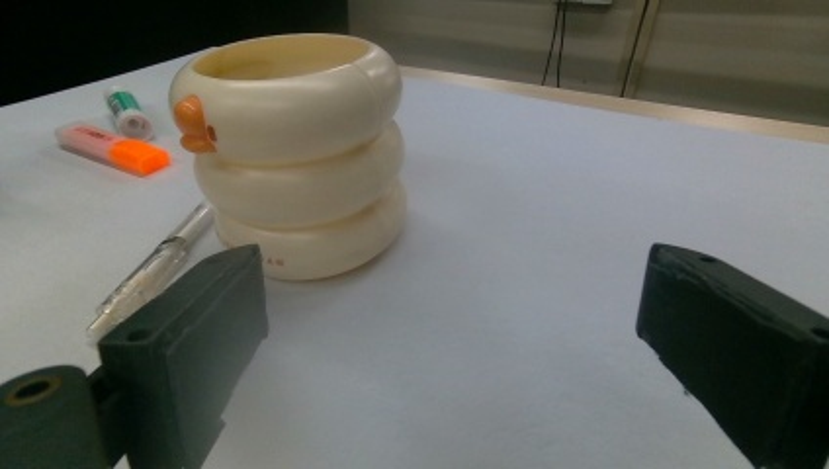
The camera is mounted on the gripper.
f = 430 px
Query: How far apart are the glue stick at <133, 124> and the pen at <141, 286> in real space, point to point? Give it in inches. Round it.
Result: I get 8 in.
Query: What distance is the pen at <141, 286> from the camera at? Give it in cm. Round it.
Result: About 20 cm from the camera.
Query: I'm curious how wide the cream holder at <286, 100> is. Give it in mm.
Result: Looks like 95 mm.
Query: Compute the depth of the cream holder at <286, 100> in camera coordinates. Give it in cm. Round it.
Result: Estimated at 16 cm.
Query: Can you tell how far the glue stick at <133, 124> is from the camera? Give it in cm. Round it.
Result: 35 cm from the camera.
